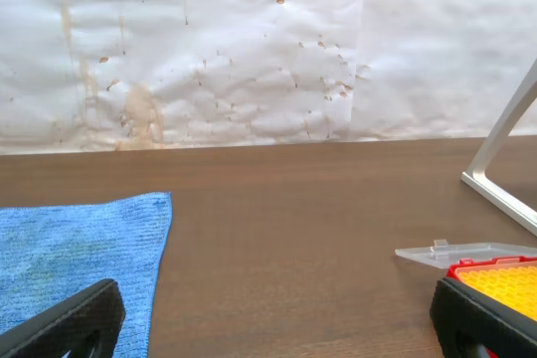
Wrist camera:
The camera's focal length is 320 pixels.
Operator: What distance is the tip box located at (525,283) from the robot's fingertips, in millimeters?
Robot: 259 mm
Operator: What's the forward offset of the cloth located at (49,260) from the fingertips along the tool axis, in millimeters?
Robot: 179 mm
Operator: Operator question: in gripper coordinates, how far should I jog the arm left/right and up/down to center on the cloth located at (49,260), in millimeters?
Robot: 247 mm left, 153 mm down
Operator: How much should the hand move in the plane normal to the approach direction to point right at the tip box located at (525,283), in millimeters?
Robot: 193 mm right, 111 mm down
